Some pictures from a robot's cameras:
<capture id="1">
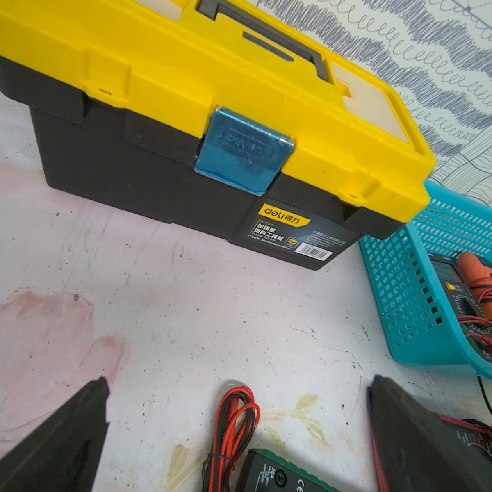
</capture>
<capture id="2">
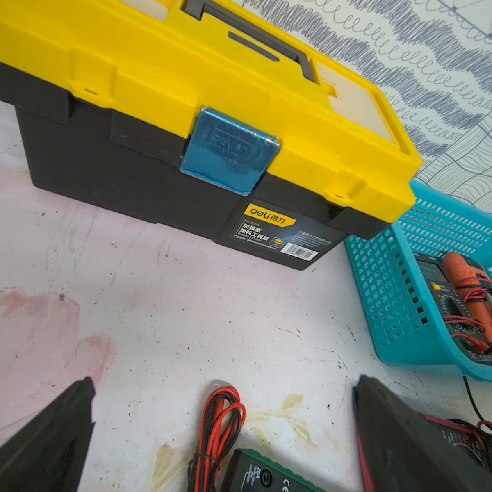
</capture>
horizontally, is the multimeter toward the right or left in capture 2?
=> Right
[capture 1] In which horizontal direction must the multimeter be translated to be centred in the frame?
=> Left
